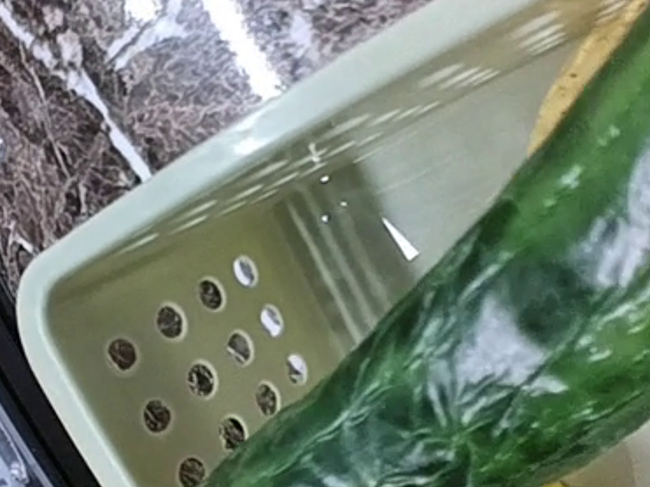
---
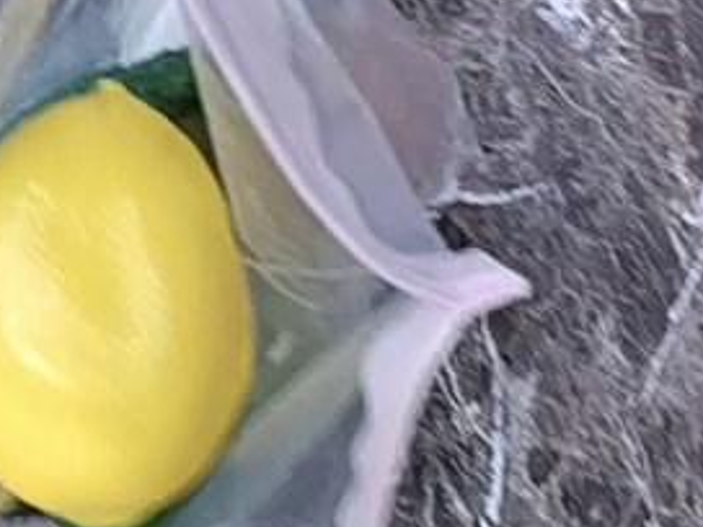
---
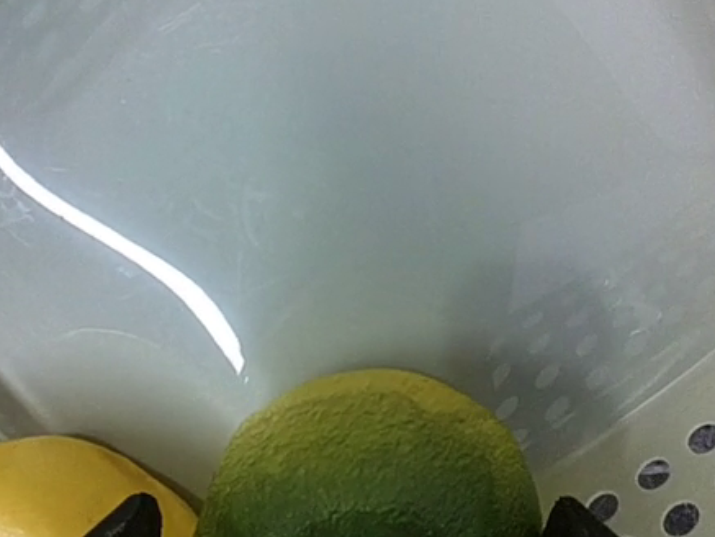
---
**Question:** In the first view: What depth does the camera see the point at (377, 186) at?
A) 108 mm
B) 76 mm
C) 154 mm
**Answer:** C) 154 mm

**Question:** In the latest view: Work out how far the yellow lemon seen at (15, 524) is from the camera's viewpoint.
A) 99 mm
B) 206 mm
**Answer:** A) 99 mm

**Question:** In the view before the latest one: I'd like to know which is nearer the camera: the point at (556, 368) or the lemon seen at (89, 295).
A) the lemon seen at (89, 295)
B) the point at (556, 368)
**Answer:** A) the lemon seen at (89, 295)

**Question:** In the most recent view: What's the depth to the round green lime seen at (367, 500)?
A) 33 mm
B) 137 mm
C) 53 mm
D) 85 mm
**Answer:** D) 85 mm

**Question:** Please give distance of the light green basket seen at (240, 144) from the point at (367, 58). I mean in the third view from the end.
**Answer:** 20 mm

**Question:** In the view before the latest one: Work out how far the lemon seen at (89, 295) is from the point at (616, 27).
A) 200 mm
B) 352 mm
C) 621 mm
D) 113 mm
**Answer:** B) 352 mm

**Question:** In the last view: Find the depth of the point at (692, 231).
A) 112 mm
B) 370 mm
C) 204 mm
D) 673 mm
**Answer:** A) 112 mm

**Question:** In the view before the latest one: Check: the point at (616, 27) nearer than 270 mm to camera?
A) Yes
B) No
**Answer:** B) No

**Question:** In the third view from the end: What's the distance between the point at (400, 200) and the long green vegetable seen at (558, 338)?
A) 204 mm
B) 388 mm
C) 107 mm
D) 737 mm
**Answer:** C) 107 mm

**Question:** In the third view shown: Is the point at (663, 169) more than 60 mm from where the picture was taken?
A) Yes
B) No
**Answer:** A) Yes

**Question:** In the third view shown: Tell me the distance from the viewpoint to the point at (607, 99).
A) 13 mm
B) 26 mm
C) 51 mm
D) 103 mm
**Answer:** D) 103 mm

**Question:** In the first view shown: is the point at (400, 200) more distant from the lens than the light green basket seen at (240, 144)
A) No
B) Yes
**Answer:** B) Yes

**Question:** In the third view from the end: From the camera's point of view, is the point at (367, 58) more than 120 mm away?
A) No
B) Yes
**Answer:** A) No

